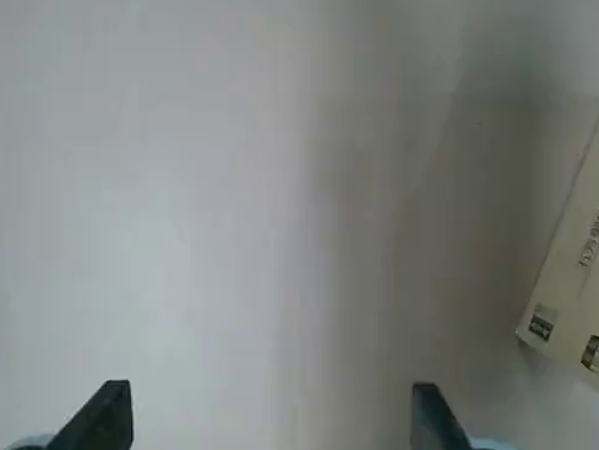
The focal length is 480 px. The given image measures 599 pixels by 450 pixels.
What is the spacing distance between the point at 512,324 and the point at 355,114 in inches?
14.29

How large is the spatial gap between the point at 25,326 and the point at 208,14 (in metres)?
0.466

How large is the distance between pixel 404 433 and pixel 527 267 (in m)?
0.289

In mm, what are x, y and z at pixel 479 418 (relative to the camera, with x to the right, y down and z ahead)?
(258, 278, 671)

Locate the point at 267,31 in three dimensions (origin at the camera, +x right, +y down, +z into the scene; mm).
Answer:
(-40, -241, 595)

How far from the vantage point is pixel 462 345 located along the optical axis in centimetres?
65.7

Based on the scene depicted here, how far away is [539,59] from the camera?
2.031ft

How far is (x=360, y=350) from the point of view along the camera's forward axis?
0.648 metres

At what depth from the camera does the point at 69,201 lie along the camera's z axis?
0.603m

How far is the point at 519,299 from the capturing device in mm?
656

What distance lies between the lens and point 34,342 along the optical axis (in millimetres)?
619

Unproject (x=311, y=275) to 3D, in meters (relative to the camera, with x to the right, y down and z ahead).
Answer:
(0.016, 0.067, 0.632)

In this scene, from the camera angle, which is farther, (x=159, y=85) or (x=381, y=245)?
(x=381, y=245)

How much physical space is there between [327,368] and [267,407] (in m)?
0.099

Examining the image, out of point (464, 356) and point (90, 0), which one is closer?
point (90, 0)

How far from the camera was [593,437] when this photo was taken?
0.685m

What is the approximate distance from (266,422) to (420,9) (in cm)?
58.3

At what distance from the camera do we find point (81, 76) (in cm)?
58.8

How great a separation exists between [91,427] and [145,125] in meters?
0.535

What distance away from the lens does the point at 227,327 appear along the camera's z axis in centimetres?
63.3
